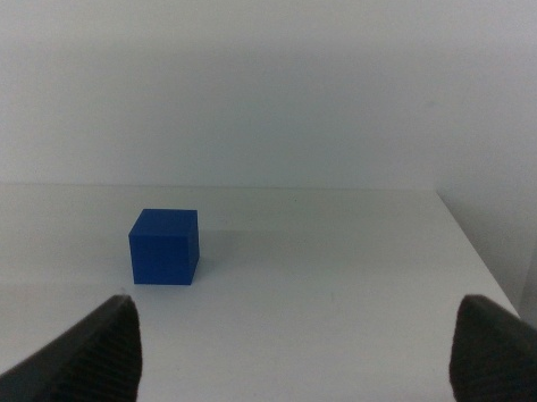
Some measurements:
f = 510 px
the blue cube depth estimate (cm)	43.6
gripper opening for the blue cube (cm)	6.1
